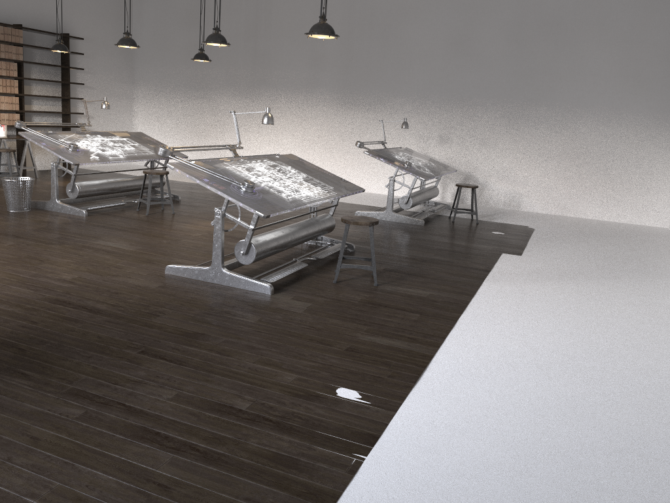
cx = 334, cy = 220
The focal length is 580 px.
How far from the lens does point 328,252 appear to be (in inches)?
215

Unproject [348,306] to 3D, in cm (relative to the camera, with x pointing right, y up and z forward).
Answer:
(10, -62, 418)

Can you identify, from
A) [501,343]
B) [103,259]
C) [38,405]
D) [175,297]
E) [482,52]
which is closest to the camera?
[38,405]

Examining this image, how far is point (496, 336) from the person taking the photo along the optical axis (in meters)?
3.80

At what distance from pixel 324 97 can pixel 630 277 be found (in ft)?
21.7

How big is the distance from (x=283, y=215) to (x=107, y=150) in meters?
2.36

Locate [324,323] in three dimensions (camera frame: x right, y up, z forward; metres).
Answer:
(-0.07, -0.67, 3.82)

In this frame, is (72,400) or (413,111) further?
(413,111)

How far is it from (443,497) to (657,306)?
342 centimetres

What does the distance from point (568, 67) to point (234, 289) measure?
7088 mm

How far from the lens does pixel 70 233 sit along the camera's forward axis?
19.2ft

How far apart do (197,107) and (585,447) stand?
1067 cm

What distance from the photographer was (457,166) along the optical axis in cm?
998

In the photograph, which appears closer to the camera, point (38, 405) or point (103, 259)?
point (38, 405)

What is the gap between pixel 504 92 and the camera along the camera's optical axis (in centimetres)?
951

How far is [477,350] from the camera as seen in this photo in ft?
11.6

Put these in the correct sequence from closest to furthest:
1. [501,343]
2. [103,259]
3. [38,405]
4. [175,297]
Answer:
[38,405]
[501,343]
[175,297]
[103,259]

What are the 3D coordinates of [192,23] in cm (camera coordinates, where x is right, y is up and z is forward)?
(-286, 397, 1164)

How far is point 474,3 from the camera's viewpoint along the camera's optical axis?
9506 millimetres

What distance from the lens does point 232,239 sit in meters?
6.07

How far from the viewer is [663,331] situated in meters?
4.11

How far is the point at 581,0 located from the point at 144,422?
8952 mm

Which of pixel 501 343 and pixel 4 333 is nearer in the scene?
pixel 4 333
